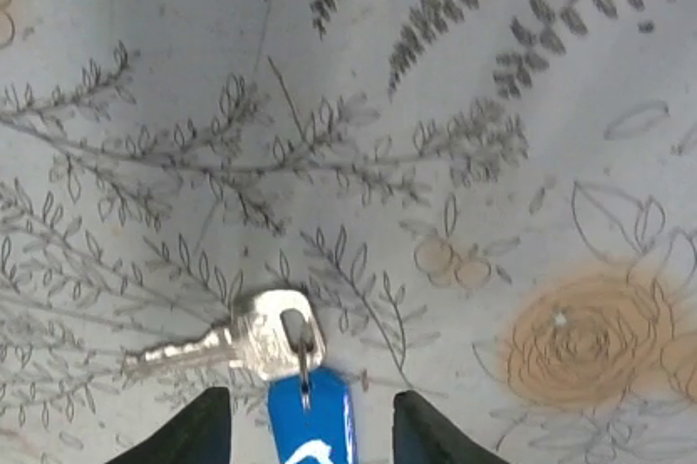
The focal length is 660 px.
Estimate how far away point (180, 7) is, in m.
0.121
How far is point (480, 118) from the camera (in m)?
0.132
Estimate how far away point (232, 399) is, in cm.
17.7
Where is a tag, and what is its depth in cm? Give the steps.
Pixel: (314, 436)
Endpoints: (275, 438), (353, 428)
Apparent size = sqrt((353 - 275)^2 + (438 - 428)^2) = 79 px
Actual size: about 2.1 cm
Depth = focal length * actual size / apparent size = 660 * 2.1 / 79 = 17.5 cm
